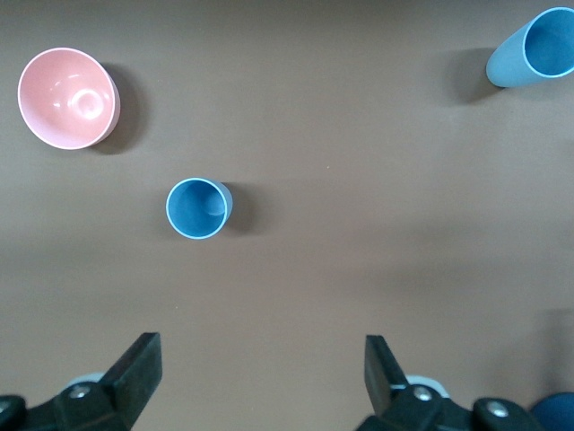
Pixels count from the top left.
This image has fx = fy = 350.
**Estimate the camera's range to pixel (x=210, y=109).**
About 52.6 cm.

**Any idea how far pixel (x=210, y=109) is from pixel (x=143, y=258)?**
About 26.2 cm.

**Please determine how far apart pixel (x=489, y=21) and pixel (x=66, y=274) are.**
About 76.5 cm.

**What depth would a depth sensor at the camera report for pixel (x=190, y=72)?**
About 51.8 cm.

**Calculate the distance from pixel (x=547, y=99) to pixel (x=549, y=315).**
About 34.6 cm.

